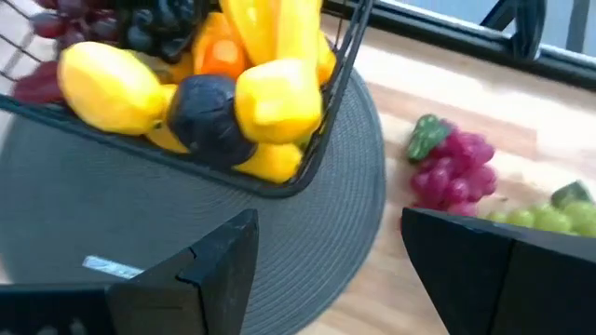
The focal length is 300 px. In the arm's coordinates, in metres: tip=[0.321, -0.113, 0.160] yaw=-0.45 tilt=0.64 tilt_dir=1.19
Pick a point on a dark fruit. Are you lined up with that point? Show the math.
Dark fruit: pixel (48, 23)
Where the gripper would land if it went straight down: (326, 241)
Offset right in the picture ≈ -0.202 m
Offset up in the picture ≈ 0.151 m
Picture right, in the arm's axes = (cos(yaw), sin(yaw)) = (cos(-0.45), sin(-0.45)) = (0.900, -0.435)
Picture up, in the arm's axes = (-sin(yaw), cos(yaw)) = (0.435, 0.900)
Move = offset right · picture right + offset up · picture up = -0.202 · (0.900, -0.435) + 0.151 · (0.435, 0.900) = (-0.116, 0.224) m
Target = tip + move = (0.321, -0.113) + (-0.116, 0.224) = (0.205, 0.111) m
Distance to move = √((-0.116)² + 0.224²) = 0.252 m
Lined up (within 0.02 m)? 0.252 ≥ 0.02, so no
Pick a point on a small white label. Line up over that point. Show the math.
Small white label: pixel (96, 263)
Where the gripper would land if it went straight down: (326, 241)
Offset right in the picture ≈ -0.206 m
Offset up in the picture ≈ -0.020 m
Picture right, in the arm's axes = (cos(yaw), sin(yaw)) = (cos(-0.45), sin(-0.45)) = (0.900, -0.435)
Picture up, in the arm's axes = (-sin(yaw), cos(yaw)) = (0.435, 0.900)
Move = offset right · picture right + offset up · picture up = -0.206 · (0.900, -0.435) + (-0.020) · (0.435, 0.900) = (-0.194, 0.072) m
Target = tip + move = (0.321, -0.113) + (-0.194, 0.072) = (0.127, -0.041) m
Distance to move = √((-0.194)² + 0.072²) = 0.207 m
Lined up before the move (within 0.02 m)? 0.207 ≥ 0.02, so no
